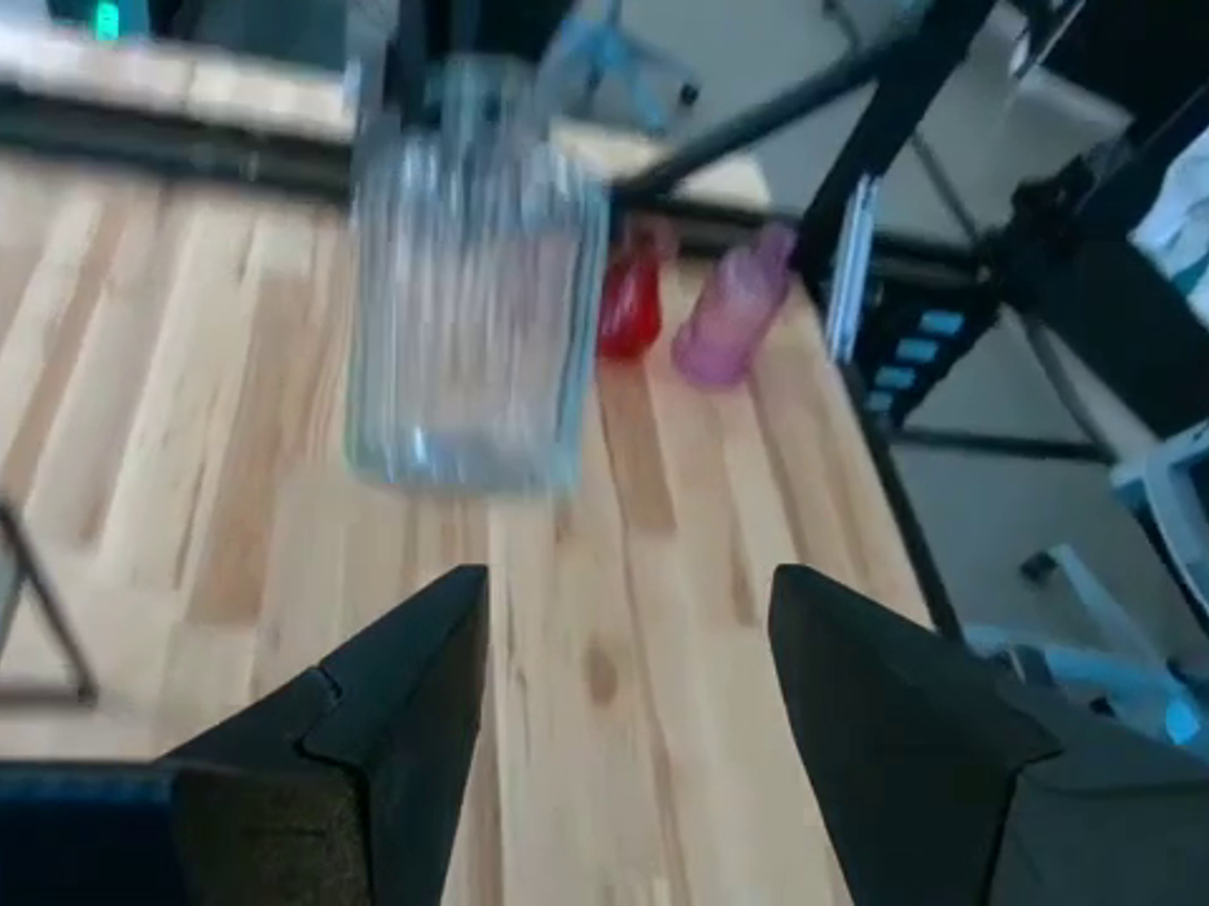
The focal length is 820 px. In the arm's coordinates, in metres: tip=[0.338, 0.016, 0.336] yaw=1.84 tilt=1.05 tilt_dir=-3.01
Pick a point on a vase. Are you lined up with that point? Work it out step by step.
Vase: at (469, 318)
Where the gripper would land if lowered vertically: below the picture
Error right in the picture ≈ -0.026 m
Error up in the picture ≈ 0.084 m
Picture right, in the arm's axes = (cos(yaw), sin(yaw)) = (cos(1.84), sin(1.84)) = (-0.266, 0.964)
Picture up, in the arm's axes = (-sin(yaw), cos(yaw)) = (-0.964, -0.266)
Move = error right × picture right + error up × picture up = -0.026 × (-0.266, 0.964) + 0.084 × (-0.964, -0.266) = (-0.074, -0.047) m
Goal = tip + move = (0.338, 0.016) + (-0.074, -0.047) = (0.264, -0.031) m
Length of the move = √((-0.074)² + (-0.047)²) = 0.088 m
Lined up (within 0.02 m)? 0.088 ≥ 0.02, so no
